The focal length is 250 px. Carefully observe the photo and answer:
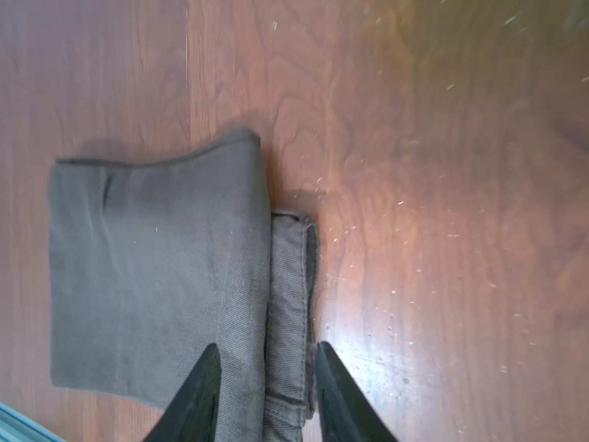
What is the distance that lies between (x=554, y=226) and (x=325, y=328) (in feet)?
0.527

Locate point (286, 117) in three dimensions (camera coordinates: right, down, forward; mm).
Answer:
(-8, -87, 220)

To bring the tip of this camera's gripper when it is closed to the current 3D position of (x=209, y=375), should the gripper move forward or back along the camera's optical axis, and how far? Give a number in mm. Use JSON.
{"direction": "back", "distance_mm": 21}

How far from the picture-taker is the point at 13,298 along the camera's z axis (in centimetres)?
36.7

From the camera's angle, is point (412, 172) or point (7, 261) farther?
point (7, 261)

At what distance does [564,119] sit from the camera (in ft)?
0.549

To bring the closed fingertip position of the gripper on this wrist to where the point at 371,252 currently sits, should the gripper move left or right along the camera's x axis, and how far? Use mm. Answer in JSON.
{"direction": "right", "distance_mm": 69}

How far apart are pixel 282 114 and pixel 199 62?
11.2cm

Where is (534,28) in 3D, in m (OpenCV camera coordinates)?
(0.149, -0.113, 0.171)

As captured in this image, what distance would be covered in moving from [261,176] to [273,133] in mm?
45

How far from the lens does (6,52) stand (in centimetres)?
36.9

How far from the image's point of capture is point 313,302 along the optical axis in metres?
0.213

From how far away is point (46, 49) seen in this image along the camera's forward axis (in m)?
0.333

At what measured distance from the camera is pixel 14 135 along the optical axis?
364 mm

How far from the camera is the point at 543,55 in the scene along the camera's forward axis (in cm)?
17.0

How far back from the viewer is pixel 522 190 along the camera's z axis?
174mm

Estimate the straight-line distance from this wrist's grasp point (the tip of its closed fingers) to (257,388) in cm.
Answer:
11.4

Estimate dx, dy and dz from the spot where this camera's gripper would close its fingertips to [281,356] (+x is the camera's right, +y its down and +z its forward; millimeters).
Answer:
(0, 54, 109)

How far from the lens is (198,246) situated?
0.211m

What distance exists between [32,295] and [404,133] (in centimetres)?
54.2

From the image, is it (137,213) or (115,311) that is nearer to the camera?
(137,213)

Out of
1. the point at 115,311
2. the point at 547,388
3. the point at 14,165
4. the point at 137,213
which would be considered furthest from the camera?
the point at 14,165

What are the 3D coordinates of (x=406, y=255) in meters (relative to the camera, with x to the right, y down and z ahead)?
(0.081, 0.024, 0.193)

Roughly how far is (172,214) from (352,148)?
6.60 inches

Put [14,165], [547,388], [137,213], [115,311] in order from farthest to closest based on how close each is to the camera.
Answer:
1. [14,165]
2. [115,311]
3. [137,213]
4. [547,388]

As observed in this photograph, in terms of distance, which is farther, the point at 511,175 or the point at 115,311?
the point at 115,311

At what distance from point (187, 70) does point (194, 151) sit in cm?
8.3
